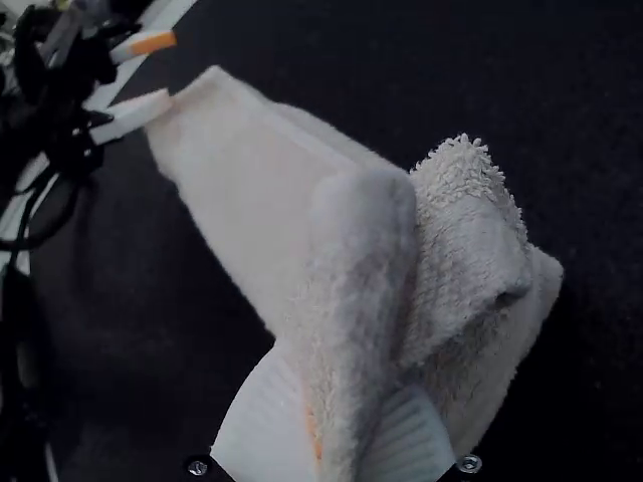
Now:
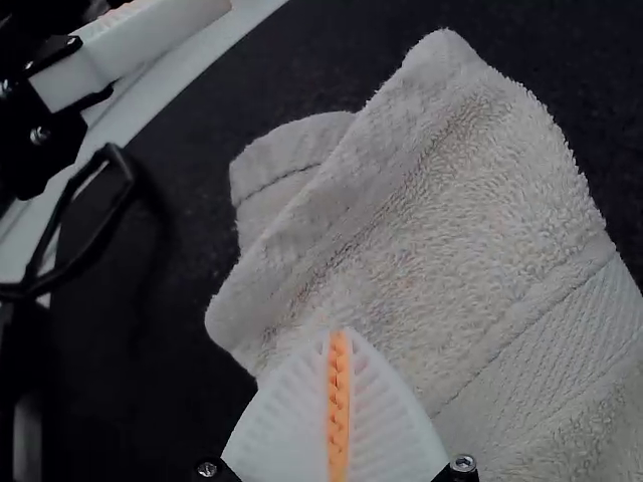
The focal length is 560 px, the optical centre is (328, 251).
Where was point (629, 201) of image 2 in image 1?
[291, 67]
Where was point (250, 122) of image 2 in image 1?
hidden
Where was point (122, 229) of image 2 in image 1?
[70, 204]
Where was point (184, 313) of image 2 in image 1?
[111, 212]
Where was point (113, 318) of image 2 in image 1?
[72, 244]
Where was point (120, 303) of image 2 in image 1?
[75, 235]
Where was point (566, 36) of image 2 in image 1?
[279, 16]
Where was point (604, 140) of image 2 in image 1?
[285, 50]
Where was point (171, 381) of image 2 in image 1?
[107, 242]
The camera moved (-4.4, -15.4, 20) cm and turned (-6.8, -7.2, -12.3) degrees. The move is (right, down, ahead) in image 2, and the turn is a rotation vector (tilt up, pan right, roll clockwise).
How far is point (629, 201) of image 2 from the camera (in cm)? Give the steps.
Same point in image 1: (291, 67)
Lens distortion: too large to triangulate
Depth ≈ 15.3 cm
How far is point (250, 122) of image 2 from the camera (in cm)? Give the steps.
Same point in image 1: hidden, so can't triangulate
Depth ≈ 32.7 cm
